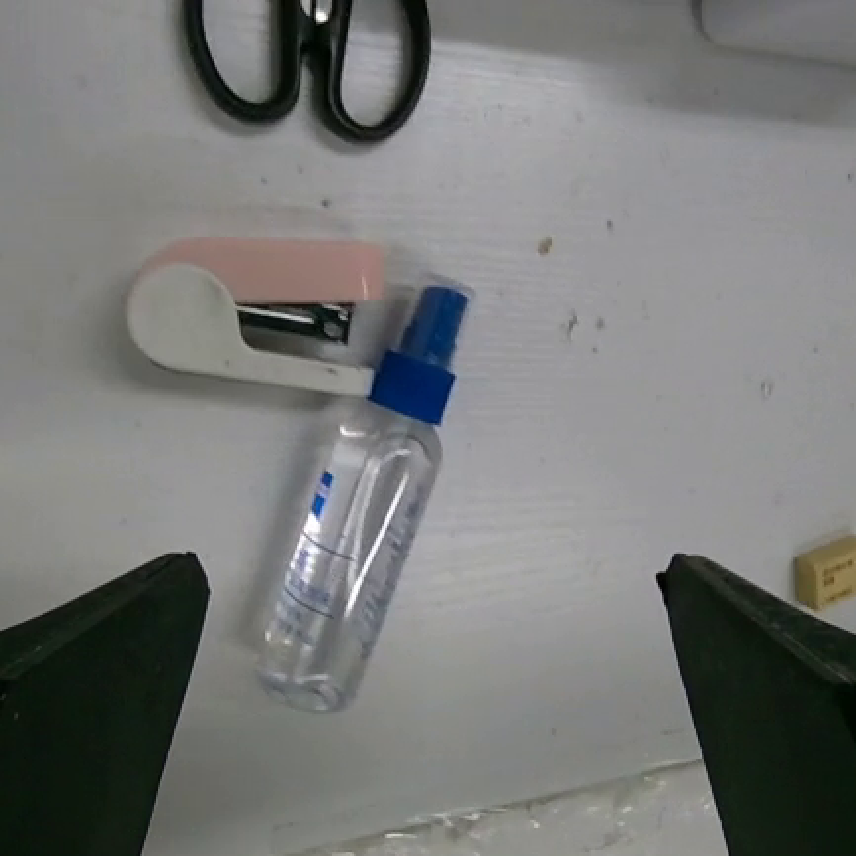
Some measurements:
> Suppose the gripper picks items starting from the bottom of the frame and working up. Which of the blue-capped glue bottle @ column 325, row 613 or the black-handled scissors does it pick second?
The black-handled scissors
> Ranked by vertical place in the image, with rank 1 nearest the top edge, which of the black-handled scissors or the blue-capped glue bottle @ column 325, row 613 has the higher-numbered rank?
The blue-capped glue bottle
